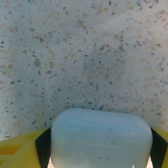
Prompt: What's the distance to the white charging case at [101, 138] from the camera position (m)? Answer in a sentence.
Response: Seen from the camera, the white charging case at [101, 138] lies at a depth of 0.073 m.

